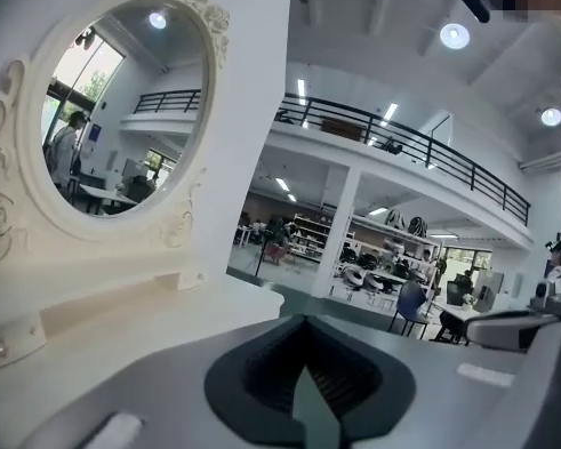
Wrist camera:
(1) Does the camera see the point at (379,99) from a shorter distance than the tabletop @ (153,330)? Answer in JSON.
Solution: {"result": false}
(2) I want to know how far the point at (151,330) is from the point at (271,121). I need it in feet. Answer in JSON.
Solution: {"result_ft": 4.3}
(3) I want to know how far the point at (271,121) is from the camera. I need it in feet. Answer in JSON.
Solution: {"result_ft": 3.8}
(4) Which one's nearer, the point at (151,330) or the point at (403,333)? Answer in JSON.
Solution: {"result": "point at (151,330)"}
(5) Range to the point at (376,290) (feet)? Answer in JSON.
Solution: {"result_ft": 8.6}
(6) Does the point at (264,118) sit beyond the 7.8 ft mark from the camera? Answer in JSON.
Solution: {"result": false}
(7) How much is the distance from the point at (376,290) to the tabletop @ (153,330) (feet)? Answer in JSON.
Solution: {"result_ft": 10.5}
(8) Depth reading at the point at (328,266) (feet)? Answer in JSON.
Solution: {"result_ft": 8.8}
